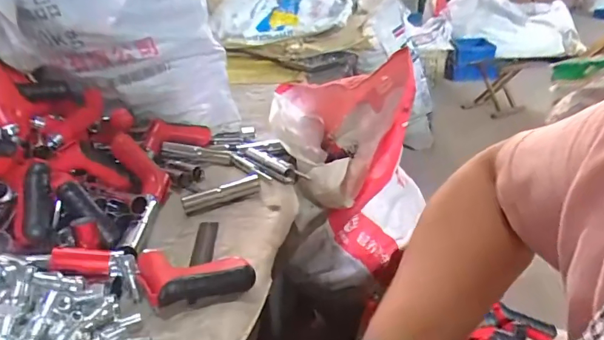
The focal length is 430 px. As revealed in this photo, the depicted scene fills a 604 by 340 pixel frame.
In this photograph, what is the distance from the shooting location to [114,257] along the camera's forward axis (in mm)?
532

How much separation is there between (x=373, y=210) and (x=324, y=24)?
108.2 centimetres

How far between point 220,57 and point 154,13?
0.597ft

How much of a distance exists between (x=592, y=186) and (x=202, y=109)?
2.451 ft

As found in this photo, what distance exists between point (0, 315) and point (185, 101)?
56.0 cm

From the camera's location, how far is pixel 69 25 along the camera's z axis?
2.424 ft

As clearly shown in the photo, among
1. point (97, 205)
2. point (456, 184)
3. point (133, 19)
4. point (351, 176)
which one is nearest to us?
point (456, 184)

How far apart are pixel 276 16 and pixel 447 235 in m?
1.577

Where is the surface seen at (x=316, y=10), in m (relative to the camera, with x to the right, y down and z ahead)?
(0.060, -0.669, 1.799)

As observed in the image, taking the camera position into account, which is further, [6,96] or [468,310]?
[6,96]

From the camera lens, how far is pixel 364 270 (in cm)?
82.4

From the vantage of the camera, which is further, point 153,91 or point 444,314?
point 153,91

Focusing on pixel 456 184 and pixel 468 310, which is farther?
pixel 456 184

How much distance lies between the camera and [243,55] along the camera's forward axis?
1.851 m

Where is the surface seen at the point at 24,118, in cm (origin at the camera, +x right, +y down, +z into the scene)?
(-44.3, -8.3, 68.7)

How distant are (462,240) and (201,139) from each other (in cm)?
60.3

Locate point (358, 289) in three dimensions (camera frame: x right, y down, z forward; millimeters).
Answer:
(114, 241, 864)

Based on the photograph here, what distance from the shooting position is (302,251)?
2.441 ft

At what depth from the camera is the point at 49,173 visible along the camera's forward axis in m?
0.578

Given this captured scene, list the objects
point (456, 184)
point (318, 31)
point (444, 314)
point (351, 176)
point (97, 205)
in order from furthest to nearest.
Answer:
1. point (318, 31)
2. point (351, 176)
3. point (97, 205)
4. point (456, 184)
5. point (444, 314)

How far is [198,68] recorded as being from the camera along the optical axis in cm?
89.1

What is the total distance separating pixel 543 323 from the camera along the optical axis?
2.554 ft

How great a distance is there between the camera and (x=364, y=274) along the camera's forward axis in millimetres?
835
